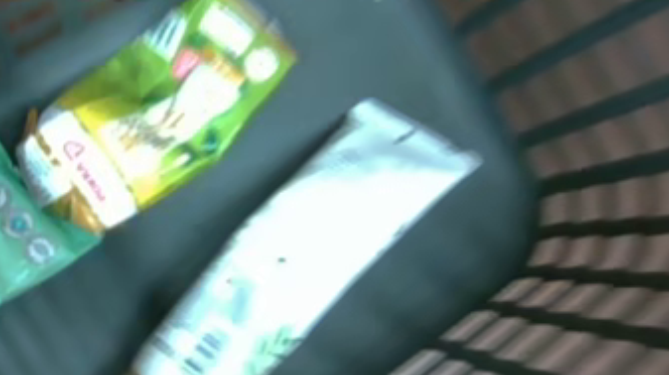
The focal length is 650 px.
Not the pixel distance, the real one: how far is the basket near column 642, row 24 from the long packet near column 147, row 122?
A. 21.7 cm B. 13.6 cm
Answer: A.
Next: overall length of the long packet near column 147, row 122.
A. 13.6 cm B. 21.1 cm
Answer: A.
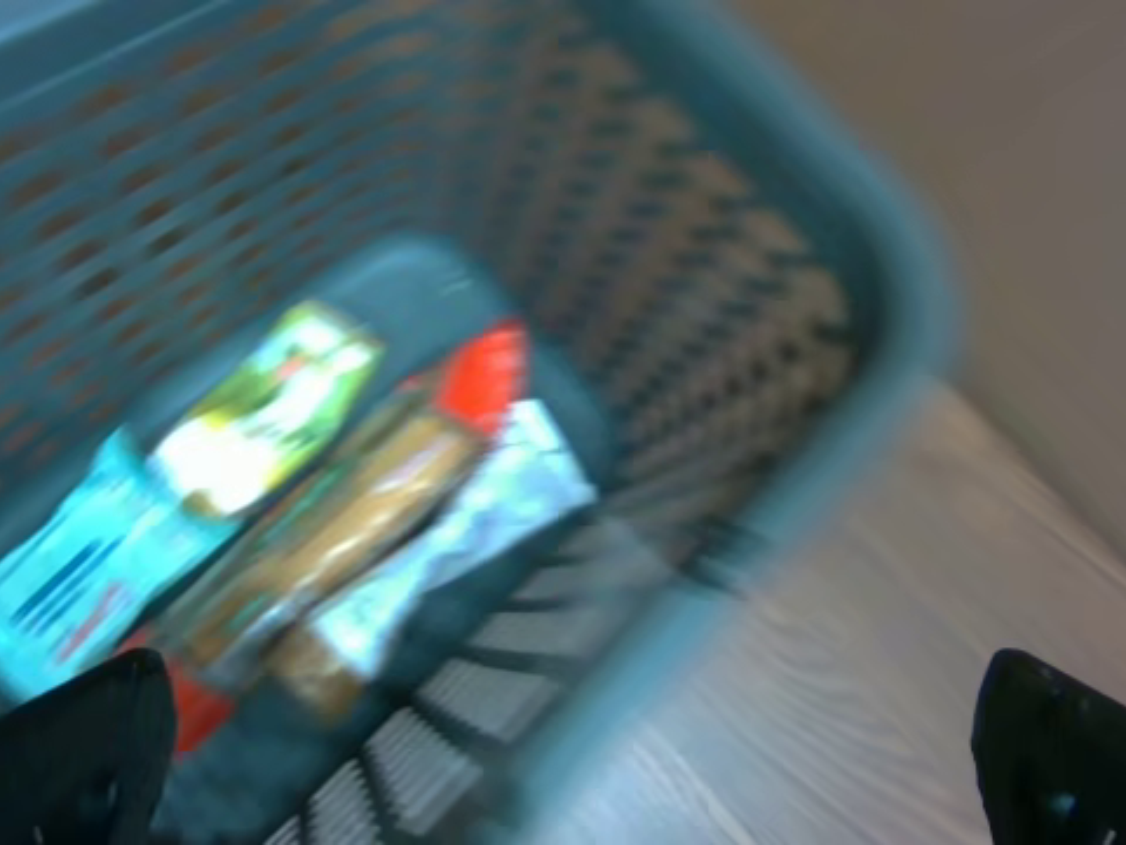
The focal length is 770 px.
Not the pixel distance, the real one: how far is the green packet near column 268, row 418 from the teal packet near column 45, row 613?
A. 14.5 cm B. 27.3 cm
Answer: A.
Next: overall length of the green packet near column 268, row 418.
A. 13.6 cm B. 76.0 cm C. 24.1 cm D. 42.8 cm
Answer: A.
